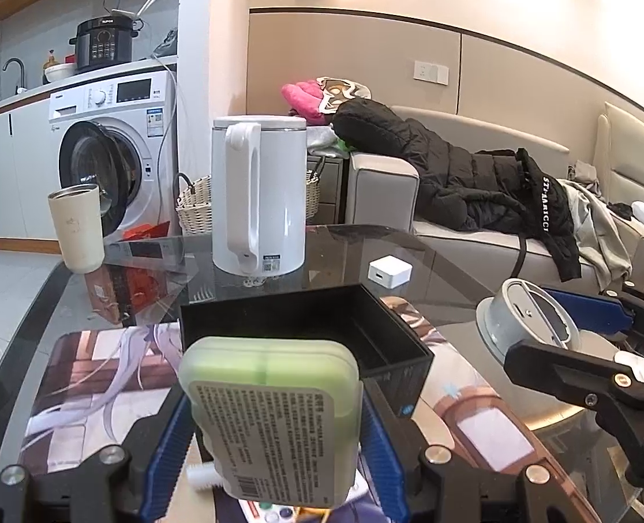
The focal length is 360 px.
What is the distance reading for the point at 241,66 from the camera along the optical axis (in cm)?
143.4

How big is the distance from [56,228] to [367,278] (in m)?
0.48

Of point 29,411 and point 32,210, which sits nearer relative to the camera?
point 29,411

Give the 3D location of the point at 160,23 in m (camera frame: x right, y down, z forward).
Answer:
(-0.704, -1.148, 1.265)

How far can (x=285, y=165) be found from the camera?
0.46 m

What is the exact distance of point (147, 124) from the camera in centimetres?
111.9

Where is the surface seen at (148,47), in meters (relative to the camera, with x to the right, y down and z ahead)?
(-0.758, -1.026, 1.288)

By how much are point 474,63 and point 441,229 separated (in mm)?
1037

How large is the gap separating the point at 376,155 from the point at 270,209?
30.27 inches

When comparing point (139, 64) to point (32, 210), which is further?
point (32, 210)

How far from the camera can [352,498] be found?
20.1 cm

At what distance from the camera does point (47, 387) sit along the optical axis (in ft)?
0.81

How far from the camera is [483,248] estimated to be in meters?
1.03

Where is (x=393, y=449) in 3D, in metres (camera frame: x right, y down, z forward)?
(0.019, 0.046, 0.078)

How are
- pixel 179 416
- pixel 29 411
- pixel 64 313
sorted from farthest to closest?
pixel 64 313
pixel 29 411
pixel 179 416

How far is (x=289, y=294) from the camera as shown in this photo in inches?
12.30

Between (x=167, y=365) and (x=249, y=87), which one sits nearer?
(x=167, y=365)

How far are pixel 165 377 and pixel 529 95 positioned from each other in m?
1.96

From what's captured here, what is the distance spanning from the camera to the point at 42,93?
110.2 centimetres

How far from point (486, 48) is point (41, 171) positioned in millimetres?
2250

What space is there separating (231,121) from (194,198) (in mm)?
735

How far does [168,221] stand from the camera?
3.850 ft

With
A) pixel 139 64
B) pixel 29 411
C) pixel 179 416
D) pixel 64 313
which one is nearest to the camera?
pixel 179 416
